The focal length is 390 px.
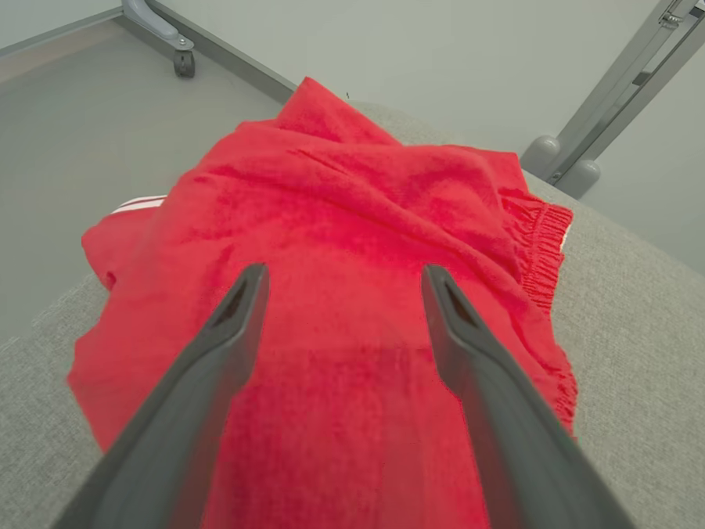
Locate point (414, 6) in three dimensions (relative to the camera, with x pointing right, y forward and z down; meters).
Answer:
(0.085, 0.513, -0.354)

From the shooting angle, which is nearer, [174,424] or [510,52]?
[174,424]

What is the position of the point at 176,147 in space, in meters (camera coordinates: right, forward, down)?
(-0.411, 0.861, -0.275)

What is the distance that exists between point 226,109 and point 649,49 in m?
0.858

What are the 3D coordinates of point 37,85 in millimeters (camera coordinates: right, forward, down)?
(-780, 868, -445)

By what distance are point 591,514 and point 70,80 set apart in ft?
4.113

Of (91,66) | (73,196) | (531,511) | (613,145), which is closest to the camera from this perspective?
(531,511)

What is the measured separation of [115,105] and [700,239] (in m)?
1.197

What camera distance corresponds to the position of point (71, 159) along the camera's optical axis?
2.547 ft

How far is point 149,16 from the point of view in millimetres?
976

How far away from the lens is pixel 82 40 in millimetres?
995

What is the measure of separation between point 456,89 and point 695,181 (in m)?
0.325

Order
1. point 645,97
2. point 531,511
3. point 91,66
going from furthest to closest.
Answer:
point 91,66
point 645,97
point 531,511

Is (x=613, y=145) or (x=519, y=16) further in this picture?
(x=613, y=145)

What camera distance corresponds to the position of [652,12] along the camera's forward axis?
392mm

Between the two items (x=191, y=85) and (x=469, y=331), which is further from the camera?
(x=191, y=85)

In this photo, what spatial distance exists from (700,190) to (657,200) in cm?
4.7

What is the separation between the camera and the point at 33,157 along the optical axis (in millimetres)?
755

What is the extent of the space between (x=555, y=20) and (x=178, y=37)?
39.18 inches

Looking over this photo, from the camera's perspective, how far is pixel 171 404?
64mm

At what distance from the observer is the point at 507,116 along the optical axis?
545mm

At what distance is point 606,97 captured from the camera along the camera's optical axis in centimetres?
47.0

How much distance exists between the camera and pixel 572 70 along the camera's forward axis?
1.531ft
